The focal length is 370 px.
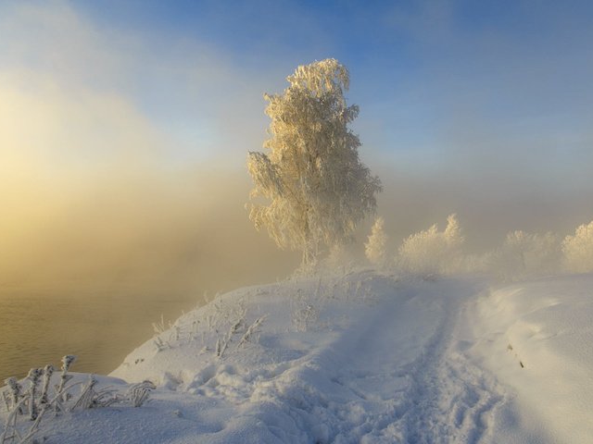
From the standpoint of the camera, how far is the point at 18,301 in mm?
19214

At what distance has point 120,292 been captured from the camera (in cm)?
2510

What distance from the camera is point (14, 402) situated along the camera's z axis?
3359mm

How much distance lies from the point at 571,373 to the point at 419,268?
658 inches

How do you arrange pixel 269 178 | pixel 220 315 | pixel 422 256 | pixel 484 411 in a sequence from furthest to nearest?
pixel 422 256 > pixel 269 178 > pixel 220 315 > pixel 484 411

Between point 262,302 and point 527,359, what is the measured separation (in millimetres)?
6684

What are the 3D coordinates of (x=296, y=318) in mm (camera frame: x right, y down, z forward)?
(10, 2231, 8481)

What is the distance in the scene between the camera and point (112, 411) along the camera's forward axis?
3573mm

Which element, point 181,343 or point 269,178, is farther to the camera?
point 269,178

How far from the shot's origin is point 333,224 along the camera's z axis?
17.6 m

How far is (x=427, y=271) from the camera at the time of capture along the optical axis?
20.6m

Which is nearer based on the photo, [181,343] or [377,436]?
[377,436]

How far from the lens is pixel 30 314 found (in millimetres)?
16504

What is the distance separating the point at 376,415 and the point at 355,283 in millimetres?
9163

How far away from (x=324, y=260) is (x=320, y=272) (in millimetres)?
6477

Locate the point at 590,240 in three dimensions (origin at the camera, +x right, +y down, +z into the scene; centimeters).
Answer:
(2208, 133, 2605)

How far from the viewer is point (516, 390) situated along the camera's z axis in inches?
195

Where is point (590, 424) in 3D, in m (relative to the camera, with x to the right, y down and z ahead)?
(2.99, 2.05, 3.53)

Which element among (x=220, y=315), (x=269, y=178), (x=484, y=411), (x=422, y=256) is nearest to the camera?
(x=484, y=411)

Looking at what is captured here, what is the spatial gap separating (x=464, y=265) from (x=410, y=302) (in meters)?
20.3

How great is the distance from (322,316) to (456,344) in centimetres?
321

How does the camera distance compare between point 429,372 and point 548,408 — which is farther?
point 429,372

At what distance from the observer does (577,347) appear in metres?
5.12
